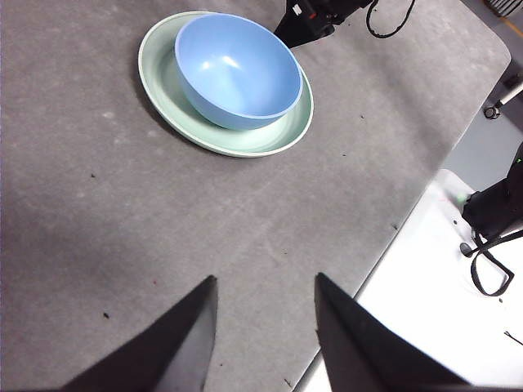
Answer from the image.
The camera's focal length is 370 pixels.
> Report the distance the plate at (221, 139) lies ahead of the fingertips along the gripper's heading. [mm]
291mm in the pointing direction.
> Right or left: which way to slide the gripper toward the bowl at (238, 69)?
Confirmed: left.
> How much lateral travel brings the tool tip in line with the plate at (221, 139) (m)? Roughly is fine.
It comes to 0.05m left.
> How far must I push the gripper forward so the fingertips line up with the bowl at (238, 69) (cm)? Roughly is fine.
37cm.
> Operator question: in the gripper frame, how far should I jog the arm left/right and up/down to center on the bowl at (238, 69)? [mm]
Move 37mm left and 58mm up.
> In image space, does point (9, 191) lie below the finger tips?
No.
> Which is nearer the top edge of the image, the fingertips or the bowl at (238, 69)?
The bowl at (238, 69) is nearer the top of the image than the fingertips.
